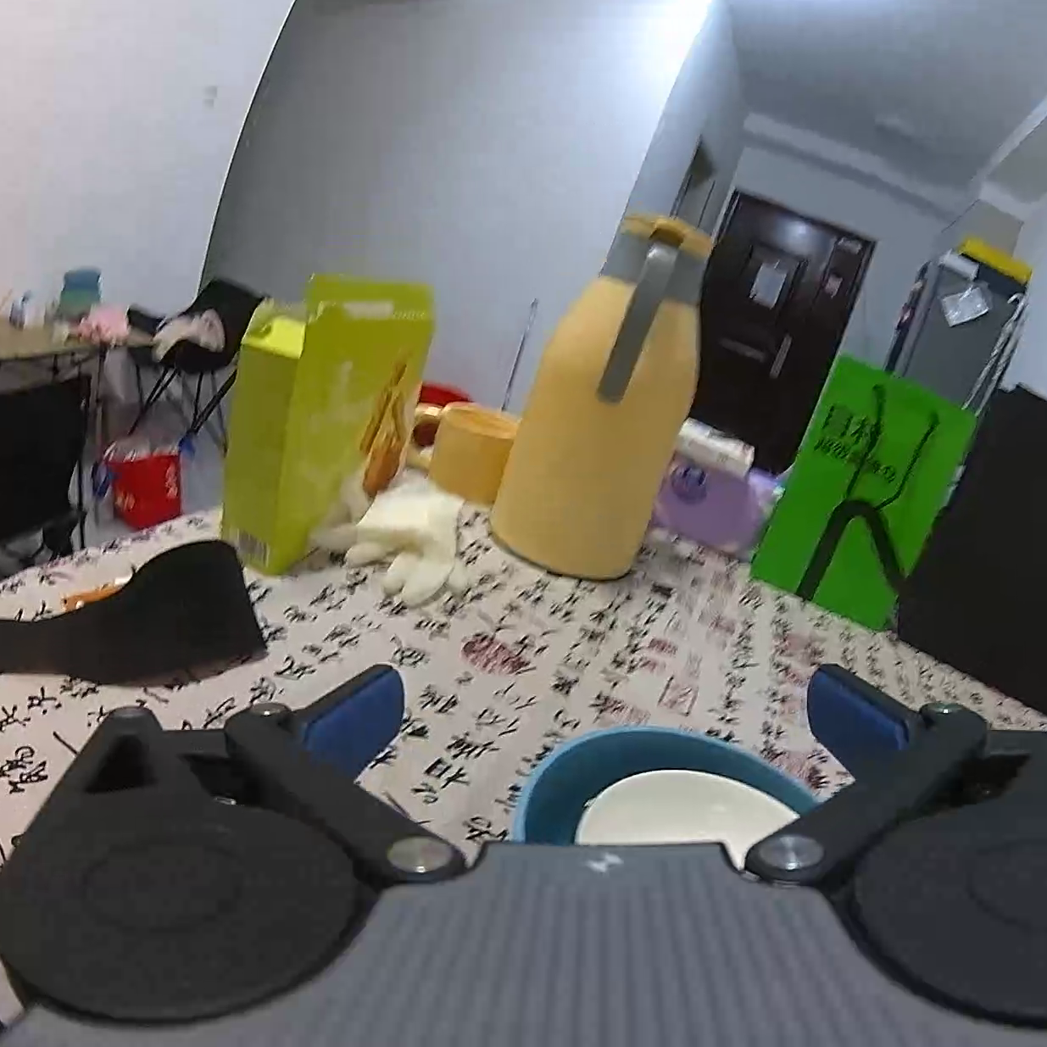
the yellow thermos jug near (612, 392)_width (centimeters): 13.6
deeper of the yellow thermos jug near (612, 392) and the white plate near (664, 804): yellow thermos jug
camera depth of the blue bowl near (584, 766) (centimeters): 25.6
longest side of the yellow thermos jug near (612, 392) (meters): 0.323
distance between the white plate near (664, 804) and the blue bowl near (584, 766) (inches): 1.5
